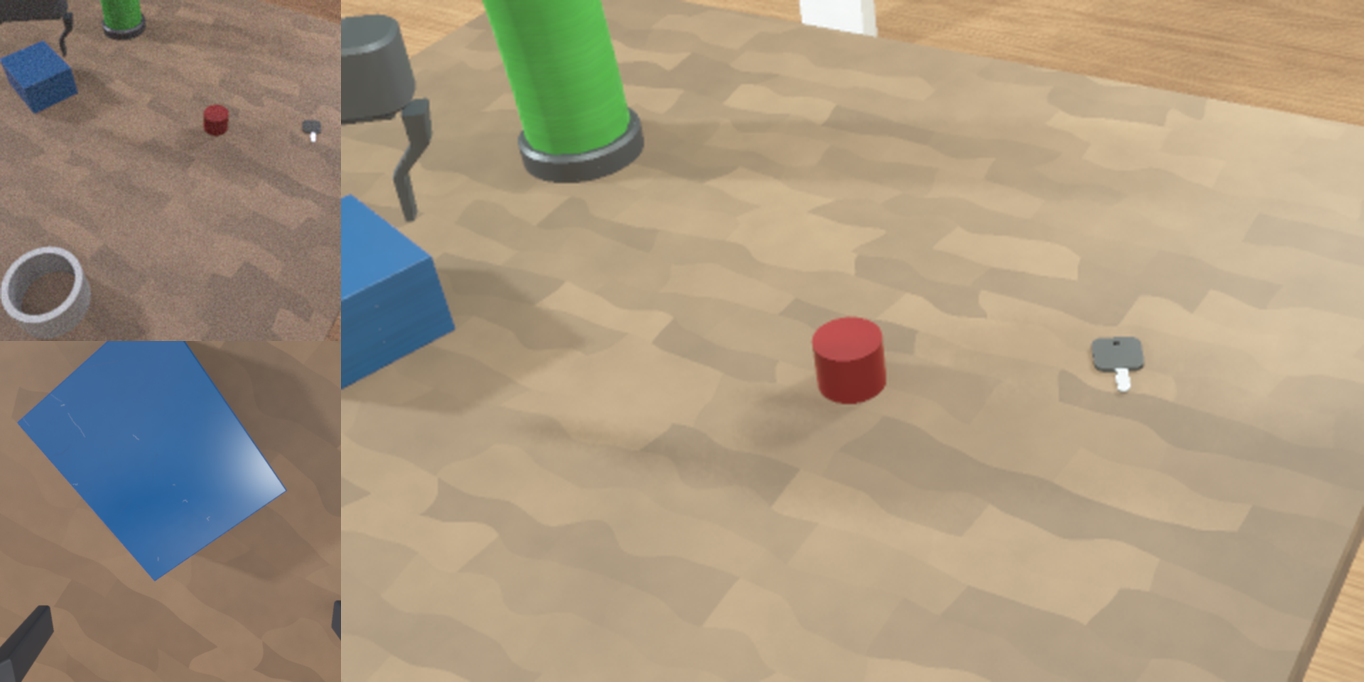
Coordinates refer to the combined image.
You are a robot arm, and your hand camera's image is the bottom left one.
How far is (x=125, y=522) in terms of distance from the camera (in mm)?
167

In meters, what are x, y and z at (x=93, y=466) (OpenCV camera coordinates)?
(-0.039, -0.023, 0.160)

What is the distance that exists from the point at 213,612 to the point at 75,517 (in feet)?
0.42

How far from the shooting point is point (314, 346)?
0.616 ft

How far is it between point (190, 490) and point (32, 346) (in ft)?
0.45

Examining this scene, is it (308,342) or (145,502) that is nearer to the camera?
(145,502)

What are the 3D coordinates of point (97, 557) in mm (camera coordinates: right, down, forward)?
(-55, 35, 238)

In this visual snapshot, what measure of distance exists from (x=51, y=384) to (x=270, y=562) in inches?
7.58

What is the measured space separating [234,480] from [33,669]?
23.8cm

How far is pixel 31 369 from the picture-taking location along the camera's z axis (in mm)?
203

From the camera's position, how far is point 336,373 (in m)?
0.19

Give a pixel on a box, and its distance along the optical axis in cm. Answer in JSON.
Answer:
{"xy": [152, 450], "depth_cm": 15.6}

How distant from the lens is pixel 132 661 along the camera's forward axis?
26.2cm

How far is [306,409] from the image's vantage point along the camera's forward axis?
19.8 centimetres

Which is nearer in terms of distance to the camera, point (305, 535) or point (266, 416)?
point (266, 416)

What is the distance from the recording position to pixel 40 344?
0.20m

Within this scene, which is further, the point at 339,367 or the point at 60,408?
the point at 339,367

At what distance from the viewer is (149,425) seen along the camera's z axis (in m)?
0.15
